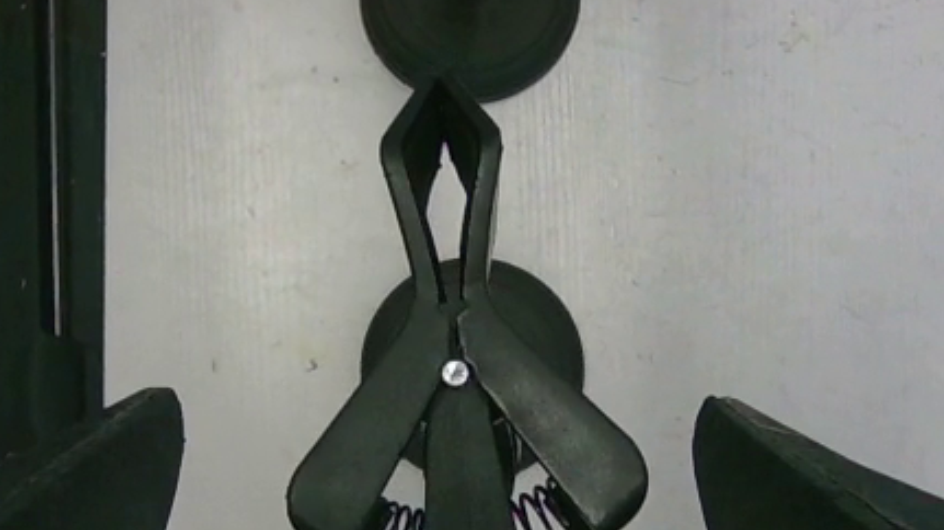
Are the gripper fingertips closer than 5.1 centimeters to the clip located at (458,421)?
Answer: yep
